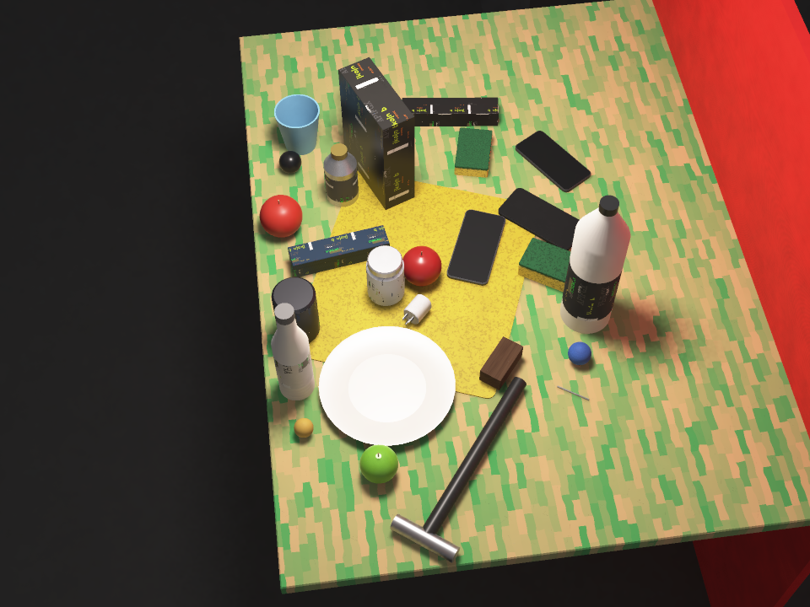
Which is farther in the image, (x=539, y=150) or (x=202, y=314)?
(x=202, y=314)

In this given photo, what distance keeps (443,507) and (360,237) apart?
0.533m

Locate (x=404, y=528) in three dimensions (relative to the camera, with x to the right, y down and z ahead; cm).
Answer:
(-0.1, 34.8, 180.0)

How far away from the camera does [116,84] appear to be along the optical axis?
3.429m

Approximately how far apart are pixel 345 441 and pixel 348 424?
0.093 feet

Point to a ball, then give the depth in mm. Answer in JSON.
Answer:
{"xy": [303, 427], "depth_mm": 1890}

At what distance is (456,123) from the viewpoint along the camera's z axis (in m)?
2.278

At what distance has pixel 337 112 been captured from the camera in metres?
2.308

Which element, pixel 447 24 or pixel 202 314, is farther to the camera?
pixel 202 314

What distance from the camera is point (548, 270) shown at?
6.720 ft

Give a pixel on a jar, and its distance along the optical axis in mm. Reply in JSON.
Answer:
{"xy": [385, 276], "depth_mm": 1972}

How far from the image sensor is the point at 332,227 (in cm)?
215.2

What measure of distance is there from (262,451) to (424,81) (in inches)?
38.58

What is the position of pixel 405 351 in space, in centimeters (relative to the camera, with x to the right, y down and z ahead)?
(0.1, 8.3, 199.2)

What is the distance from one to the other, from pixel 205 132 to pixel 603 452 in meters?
1.836

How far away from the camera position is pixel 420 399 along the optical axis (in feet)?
6.380

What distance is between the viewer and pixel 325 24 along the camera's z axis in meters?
3.561

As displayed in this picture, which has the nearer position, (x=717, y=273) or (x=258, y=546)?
(x=717, y=273)

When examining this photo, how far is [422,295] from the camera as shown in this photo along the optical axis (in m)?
2.021
